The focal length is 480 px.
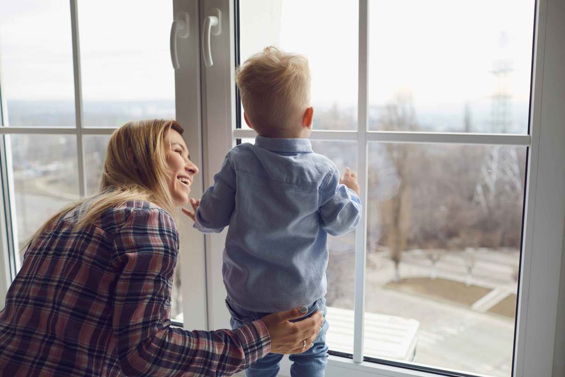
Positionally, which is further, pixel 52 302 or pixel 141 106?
pixel 141 106

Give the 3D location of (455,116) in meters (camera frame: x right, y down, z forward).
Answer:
(0.50, -0.21, 1.37)

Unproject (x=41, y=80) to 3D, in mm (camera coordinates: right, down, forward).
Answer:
(-751, -337, 1484)

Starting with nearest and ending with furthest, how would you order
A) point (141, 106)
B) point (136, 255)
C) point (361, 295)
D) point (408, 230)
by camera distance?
point (136, 255) < point (361, 295) < point (141, 106) < point (408, 230)

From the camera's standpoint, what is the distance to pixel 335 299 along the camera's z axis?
1418 mm

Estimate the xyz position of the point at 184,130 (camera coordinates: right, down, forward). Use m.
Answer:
(-0.25, -0.15, 1.22)

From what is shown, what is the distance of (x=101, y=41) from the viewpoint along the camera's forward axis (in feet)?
4.43

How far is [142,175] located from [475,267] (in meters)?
1.72

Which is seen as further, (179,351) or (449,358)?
(449,358)

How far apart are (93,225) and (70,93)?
70 cm

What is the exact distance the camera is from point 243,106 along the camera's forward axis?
94 cm

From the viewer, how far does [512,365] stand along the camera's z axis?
1.02m

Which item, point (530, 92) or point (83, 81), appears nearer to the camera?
point (530, 92)

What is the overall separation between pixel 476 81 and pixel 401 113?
0.36m

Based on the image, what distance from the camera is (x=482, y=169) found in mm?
1743

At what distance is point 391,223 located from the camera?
2.34 meters

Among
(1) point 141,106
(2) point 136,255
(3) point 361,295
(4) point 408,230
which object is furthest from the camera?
(4) point 408,230

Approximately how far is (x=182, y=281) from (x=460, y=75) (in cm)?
91

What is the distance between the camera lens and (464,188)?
2.22 m

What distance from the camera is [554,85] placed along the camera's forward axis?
888 millimetres

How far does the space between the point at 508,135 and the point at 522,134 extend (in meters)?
0.03

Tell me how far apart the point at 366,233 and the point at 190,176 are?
1.39 ft

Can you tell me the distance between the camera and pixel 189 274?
127 centimetres
